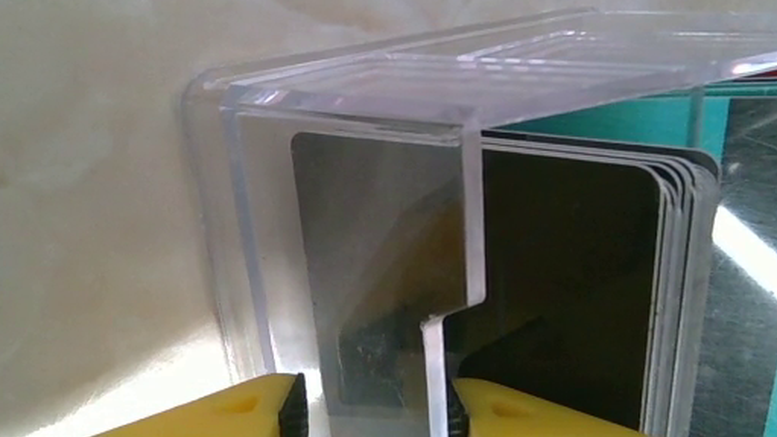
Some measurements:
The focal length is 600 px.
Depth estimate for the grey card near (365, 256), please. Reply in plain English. 8.1 cm from the camera.
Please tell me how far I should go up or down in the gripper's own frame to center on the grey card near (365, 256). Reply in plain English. You need 2.8 cm up.
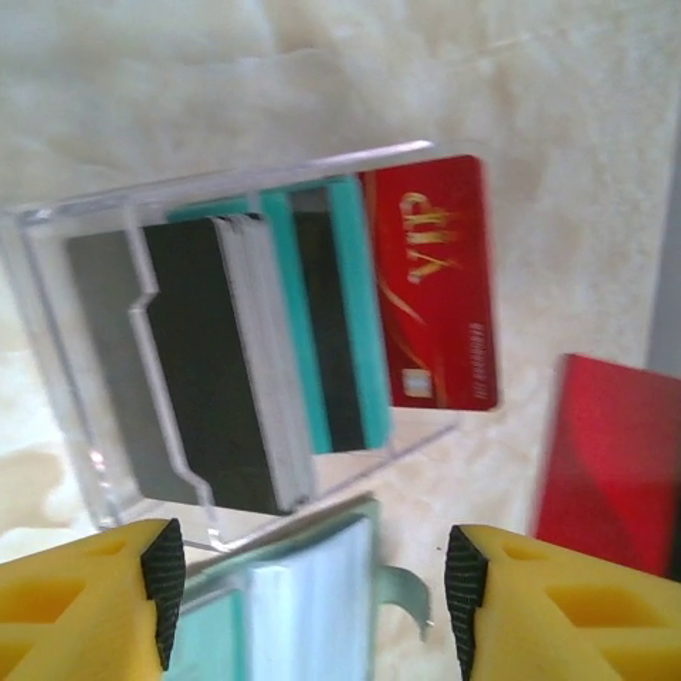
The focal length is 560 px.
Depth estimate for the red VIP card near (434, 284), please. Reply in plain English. 18.3 cm from the camera.
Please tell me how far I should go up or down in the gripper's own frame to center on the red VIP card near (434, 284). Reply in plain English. You need 0.9 cm up.
